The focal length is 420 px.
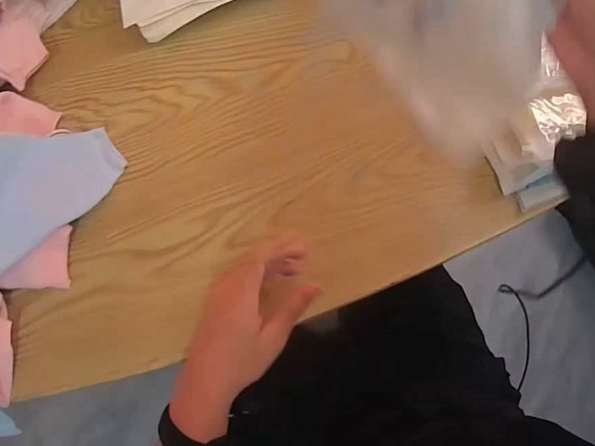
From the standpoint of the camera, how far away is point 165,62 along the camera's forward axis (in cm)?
46.7

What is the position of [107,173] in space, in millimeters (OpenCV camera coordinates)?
(-208, -47, 421)

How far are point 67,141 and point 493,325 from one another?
3.752 feet

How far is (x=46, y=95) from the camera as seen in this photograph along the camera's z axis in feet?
1.514

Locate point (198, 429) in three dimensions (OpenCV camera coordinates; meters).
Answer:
(-0.086, 0.175, 0.316)

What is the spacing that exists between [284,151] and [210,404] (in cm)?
26.0

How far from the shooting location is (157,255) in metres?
0.406

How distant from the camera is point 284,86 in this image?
0.453 meters

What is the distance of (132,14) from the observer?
0.450 meters

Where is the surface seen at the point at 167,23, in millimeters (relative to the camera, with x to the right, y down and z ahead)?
(-168, -240, 458)

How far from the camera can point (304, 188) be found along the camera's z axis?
42.3 cm

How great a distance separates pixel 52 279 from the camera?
1.289 ft

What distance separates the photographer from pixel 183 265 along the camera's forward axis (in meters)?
0.406

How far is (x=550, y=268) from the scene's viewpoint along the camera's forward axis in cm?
117.6
